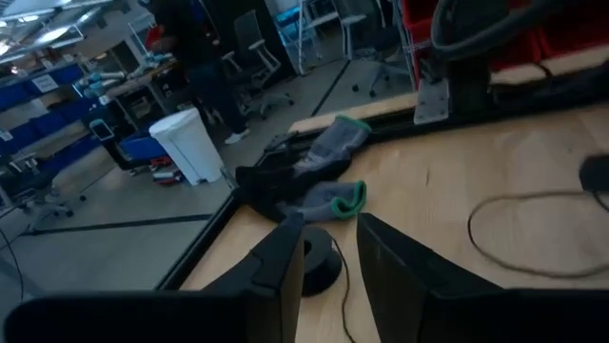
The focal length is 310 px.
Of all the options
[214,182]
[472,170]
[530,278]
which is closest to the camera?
[530,278]

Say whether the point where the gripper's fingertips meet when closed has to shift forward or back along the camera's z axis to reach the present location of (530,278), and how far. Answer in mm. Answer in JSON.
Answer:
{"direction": "forward", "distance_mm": 133}

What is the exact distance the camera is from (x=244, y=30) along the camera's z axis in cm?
354.5

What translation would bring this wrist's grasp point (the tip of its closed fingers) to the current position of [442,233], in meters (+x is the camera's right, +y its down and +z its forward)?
(0.128, 0.042, 0.202)

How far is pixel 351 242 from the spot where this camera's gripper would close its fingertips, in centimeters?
25.5

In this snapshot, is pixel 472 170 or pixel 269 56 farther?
pixel 269 56

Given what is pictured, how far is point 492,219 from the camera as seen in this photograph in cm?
30.1

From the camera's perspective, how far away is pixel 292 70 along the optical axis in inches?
169.44

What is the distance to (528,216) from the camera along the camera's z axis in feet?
0.946

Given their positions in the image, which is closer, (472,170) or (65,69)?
(472,170)

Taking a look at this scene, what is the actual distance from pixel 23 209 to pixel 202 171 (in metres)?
2.777

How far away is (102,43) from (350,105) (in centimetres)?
422.9

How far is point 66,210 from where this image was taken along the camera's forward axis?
351.6 centimetres

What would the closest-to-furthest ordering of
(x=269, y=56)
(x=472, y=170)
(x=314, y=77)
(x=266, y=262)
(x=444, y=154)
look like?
(x=266, y=262) < (x=472, y=170) < (x=444, y=154) < (x=269, y=56) < (x=314, y=77)

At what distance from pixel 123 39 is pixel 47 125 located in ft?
5.794

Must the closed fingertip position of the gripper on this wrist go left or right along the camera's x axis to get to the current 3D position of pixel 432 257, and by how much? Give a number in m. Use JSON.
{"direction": "right", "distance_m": 0.020}

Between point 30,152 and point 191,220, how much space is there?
313.4cm

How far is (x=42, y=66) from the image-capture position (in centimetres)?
443.9

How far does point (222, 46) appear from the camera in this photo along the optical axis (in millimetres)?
3569

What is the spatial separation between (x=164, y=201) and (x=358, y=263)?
284.8 centimetres

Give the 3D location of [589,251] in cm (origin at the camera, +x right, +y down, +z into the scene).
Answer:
(22.4, 6.1, 24.1)

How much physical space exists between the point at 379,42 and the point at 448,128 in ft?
8.213

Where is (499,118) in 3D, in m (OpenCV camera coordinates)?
(0.268, -0.077, 0.426)

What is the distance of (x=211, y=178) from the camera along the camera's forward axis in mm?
2754

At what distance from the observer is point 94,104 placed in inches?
136.08

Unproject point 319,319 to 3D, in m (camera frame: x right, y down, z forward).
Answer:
(0.012, 0.136, 0.288)

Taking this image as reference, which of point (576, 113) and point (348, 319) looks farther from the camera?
point (576, 113)
